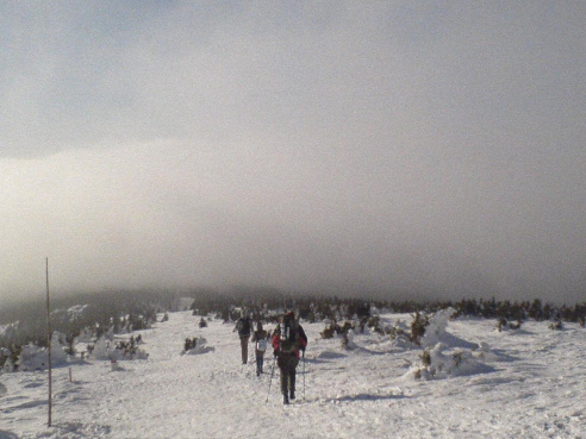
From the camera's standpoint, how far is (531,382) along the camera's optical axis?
423 inches

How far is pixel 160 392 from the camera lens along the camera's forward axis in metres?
14.9

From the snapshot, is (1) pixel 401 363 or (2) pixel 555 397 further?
(1) pixel 401 363

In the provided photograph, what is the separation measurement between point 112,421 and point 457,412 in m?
8.11

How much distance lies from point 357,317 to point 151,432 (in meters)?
24.4

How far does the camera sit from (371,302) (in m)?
45.6

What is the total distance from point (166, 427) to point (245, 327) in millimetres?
9673

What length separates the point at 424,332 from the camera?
64.9ft

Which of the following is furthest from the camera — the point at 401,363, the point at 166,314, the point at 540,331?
the point at 166,314

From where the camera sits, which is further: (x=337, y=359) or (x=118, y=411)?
(x=337, y=359)

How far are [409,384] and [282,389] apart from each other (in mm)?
3612

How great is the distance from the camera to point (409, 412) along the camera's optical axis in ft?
31.0

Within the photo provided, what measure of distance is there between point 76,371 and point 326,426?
15941 millimetres

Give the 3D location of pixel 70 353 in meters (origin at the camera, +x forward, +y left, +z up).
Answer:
(26.59, 13.50, -8.25)

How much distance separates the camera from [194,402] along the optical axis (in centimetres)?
1267

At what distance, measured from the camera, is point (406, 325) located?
2494cm

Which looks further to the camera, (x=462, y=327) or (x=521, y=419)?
(x=462, y=327)

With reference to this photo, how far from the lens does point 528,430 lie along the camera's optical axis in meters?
7.31

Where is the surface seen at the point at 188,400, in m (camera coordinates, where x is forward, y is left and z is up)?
(13.09, 3.12, -5.46)

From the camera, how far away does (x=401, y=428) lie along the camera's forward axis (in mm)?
8264

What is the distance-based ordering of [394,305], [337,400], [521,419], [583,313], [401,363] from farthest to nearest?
[394,305] > [583,313] > [401,363] > [337,400] > [521,419]

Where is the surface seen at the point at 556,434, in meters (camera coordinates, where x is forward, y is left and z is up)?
(6.91, -4.17, -3.43)

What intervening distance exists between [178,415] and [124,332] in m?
37.2
